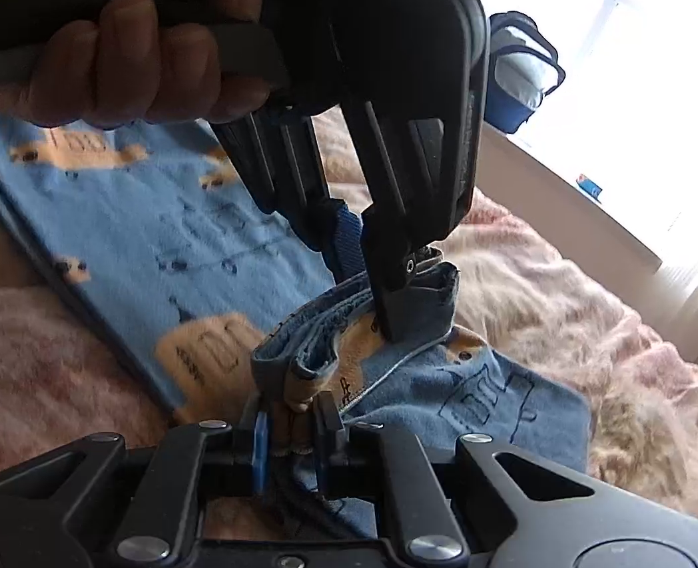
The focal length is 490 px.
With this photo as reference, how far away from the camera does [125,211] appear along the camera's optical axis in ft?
0.711

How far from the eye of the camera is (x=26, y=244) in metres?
0.168

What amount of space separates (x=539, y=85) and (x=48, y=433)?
1.832 m

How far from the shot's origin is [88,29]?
9.5 cm

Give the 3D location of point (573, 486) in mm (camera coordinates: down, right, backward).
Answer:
(33, 38, -73)

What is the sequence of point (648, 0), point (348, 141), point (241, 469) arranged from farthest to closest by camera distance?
point (648, 0) → point (348, 141) → point (241, 469)

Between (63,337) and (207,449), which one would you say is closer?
(207,449)

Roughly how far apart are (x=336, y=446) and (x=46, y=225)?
6.17 inches

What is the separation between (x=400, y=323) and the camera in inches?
7.14

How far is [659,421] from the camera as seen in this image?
0.311 metres

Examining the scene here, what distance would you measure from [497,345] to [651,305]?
1424 mm

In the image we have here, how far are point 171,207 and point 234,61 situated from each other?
13.5 cm

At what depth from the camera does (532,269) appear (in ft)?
1.422

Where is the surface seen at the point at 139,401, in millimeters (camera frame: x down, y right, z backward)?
(39, -69, -152)

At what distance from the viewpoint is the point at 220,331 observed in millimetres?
190

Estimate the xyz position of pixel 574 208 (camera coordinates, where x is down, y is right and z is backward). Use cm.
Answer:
(-24.4, 74.6, -150.8)

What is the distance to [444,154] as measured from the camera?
0.450ft

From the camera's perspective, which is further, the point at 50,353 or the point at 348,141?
the point at 348,141

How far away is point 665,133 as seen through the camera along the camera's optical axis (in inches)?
74.82

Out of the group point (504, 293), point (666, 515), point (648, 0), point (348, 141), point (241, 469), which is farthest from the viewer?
point (648, 0)

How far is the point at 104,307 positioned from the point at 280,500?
0.301 feet

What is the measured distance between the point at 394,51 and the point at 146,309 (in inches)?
5.01

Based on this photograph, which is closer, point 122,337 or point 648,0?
point 122,337
